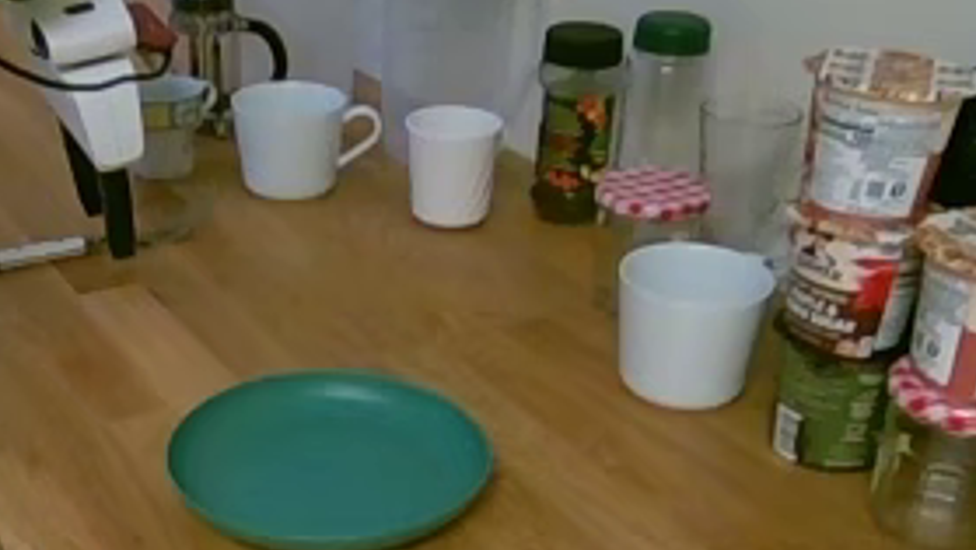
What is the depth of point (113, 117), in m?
0.97
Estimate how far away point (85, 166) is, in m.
1.13
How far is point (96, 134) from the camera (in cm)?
97.2
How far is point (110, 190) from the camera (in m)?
1.04
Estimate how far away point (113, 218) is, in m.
1.06
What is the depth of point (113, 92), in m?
0.96
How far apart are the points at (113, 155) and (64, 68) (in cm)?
6.9
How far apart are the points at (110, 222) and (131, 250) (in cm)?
3.4
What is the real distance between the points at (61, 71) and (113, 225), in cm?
14.2
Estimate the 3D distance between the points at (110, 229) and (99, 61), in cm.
14.5
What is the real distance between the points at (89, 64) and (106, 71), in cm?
1.3
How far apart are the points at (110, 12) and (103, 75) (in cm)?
4.6
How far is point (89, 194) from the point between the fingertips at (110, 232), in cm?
4.4
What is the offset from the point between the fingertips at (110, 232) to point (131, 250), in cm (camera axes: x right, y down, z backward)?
2.3, 2.1, 3.7
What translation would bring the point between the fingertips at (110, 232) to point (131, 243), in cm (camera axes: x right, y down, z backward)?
2.4, 1.6, 4.2
